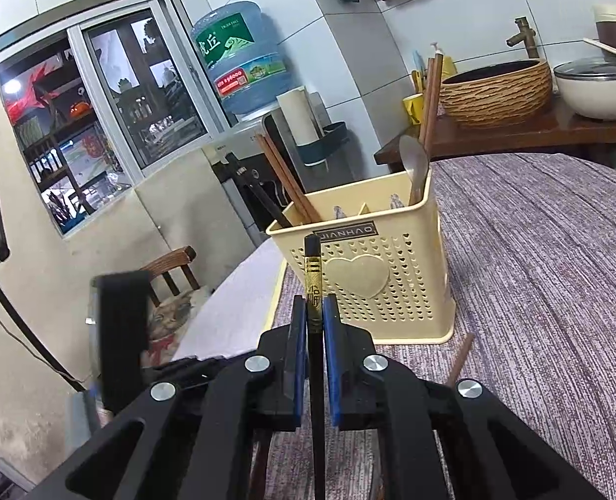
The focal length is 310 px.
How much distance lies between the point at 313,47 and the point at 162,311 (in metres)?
0.969

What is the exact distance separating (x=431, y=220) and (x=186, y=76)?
3.827 ft

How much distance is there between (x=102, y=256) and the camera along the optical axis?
0.835 meters

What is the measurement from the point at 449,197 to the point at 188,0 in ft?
4.221

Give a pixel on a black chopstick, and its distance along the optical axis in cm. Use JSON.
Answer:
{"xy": [312, 282], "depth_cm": 11.8}

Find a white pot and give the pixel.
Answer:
[602,88]

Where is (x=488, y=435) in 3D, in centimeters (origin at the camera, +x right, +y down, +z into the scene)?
(3.9, 4.2, 4.9)

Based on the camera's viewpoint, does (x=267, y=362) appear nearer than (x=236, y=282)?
Yes

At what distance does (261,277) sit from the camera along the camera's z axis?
0.535 m

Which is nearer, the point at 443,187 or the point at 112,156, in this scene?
the point at 443,187

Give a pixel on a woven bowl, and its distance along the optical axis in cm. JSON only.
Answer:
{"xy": [496, 91], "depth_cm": 57.8}

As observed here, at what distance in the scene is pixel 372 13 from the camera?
0.914m

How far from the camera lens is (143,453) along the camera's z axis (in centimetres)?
4.5

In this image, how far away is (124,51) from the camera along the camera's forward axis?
2.732 feet

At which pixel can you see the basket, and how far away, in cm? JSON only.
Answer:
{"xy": [372, 278], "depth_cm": 25.2}

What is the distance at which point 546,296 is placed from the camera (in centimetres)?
24.2

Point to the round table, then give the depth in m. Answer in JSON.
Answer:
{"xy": [561, 302], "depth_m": 0.224}

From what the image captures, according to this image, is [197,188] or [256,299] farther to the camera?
[197,188]

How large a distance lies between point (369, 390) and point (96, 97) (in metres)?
1.164

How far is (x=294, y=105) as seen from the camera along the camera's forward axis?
0.802 metres

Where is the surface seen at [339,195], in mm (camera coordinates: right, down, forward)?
(31, -54, 297)

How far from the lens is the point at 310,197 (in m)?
0.312
